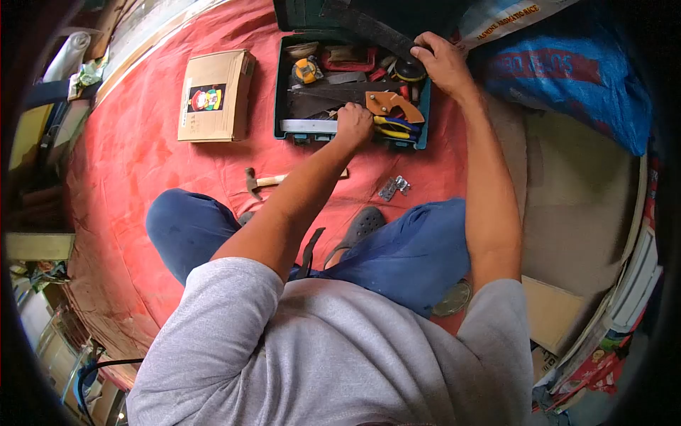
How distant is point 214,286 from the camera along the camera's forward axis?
16.8cm

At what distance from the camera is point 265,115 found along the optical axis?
0.561 m

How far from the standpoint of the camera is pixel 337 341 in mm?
206

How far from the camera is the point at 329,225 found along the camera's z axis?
2.285 feet

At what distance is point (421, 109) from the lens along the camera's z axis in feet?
1.776

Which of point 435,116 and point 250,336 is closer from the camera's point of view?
point 250,336

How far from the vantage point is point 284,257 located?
24.4 cm

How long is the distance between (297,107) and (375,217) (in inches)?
15.43

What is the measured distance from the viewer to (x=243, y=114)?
54.2 cm

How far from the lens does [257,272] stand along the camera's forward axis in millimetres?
196

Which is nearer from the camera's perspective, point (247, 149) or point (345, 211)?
point (247, 149)

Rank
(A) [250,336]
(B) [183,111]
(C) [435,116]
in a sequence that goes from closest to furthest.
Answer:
1. (A) [250,336]
2. (B) [183,111]
3. (C) [435,116]

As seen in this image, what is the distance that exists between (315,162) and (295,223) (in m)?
0.116

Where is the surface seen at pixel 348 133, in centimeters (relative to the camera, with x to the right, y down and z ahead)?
(1.9, -16.6, 42.1)

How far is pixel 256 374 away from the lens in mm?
135

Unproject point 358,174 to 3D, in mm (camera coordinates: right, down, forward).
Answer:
(56, -119, 628)

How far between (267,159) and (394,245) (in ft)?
1.445

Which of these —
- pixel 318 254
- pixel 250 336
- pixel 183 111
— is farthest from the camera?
pixel 318 254

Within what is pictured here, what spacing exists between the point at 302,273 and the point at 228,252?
22.0cm

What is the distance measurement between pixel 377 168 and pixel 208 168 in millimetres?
525

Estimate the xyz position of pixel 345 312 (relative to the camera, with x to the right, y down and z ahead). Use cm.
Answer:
(0.8, 12.6, 26.7)

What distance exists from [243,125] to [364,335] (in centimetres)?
60.5

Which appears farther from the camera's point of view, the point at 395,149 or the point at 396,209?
the point at 396,209
